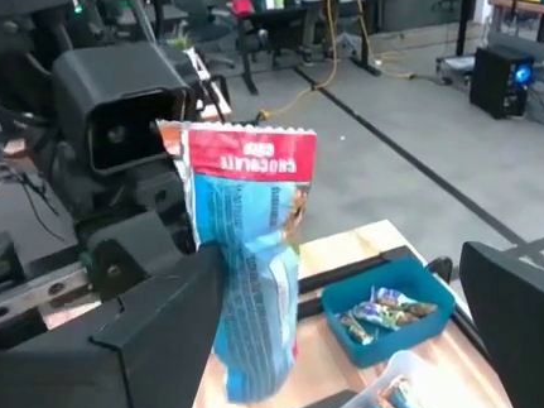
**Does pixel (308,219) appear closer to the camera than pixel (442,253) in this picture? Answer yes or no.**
No

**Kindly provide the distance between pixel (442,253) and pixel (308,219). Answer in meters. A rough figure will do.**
0.74 m

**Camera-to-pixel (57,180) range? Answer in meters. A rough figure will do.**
0.23 m

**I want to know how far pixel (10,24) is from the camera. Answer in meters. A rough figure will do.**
0.20 m

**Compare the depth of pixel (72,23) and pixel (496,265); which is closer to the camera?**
Pixel (496,265)

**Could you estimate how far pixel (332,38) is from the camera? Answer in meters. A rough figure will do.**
4.42 m

